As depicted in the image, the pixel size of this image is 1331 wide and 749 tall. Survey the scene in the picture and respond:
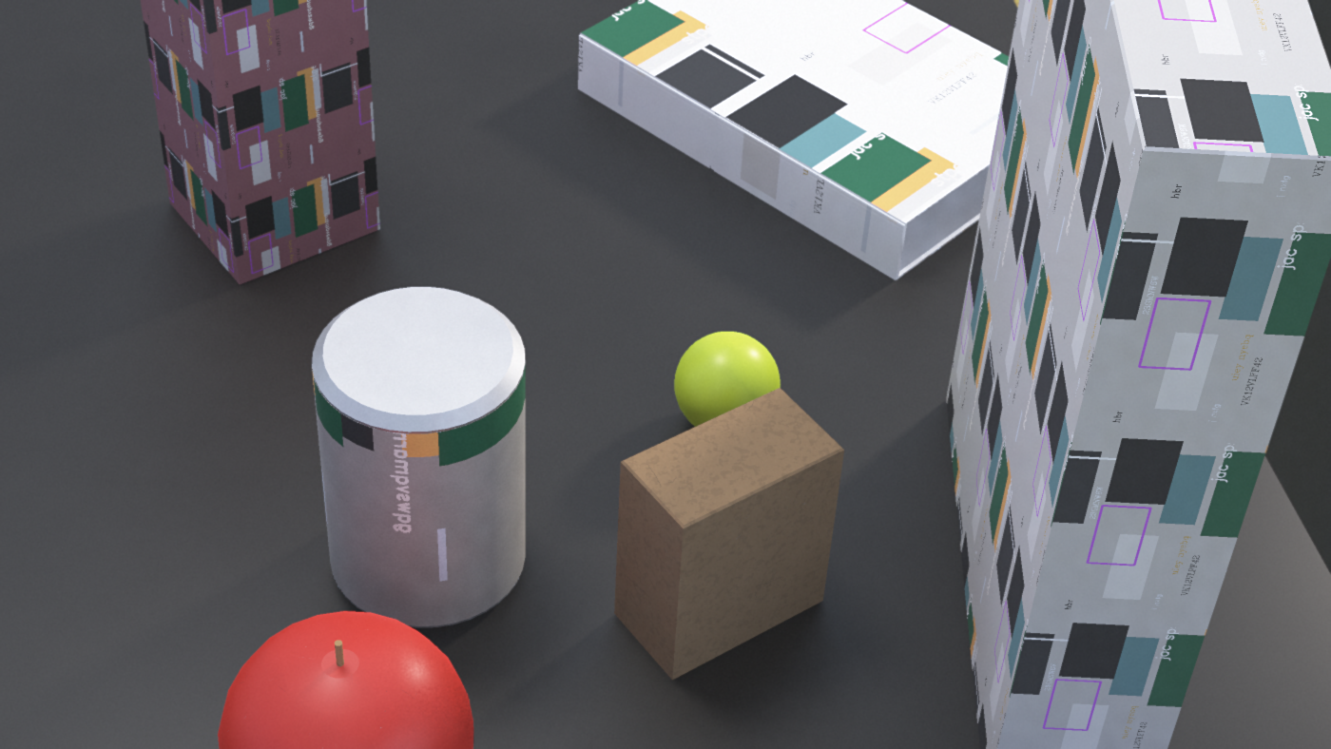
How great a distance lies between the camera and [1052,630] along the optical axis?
0.69 meters

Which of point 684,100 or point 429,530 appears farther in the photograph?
point 684,100

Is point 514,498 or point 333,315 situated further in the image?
point 333,315

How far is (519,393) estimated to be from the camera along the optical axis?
0.75 meters

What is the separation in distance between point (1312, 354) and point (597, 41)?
702 mm

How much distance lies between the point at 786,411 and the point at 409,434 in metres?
0.14

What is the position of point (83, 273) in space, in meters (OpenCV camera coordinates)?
(-0.253, -0.044, 0.939)

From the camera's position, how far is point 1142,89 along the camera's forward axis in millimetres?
579

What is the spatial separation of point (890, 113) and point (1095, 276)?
1.294 ft

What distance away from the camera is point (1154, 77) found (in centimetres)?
58.4

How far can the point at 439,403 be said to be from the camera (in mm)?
732

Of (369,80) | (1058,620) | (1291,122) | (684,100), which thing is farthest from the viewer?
(684,100)

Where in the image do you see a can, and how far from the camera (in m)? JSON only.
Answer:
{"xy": [422, 453], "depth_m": 0.734}

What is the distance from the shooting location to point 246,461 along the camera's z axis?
860 millimetres

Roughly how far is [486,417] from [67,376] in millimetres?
242

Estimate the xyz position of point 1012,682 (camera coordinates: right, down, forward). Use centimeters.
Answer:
(11.5, 10.2, 71.3)

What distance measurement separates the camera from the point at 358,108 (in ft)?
3.01

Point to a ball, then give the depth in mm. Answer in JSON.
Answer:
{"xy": [723, 375], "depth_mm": 853}

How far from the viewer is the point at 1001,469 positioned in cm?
75.6
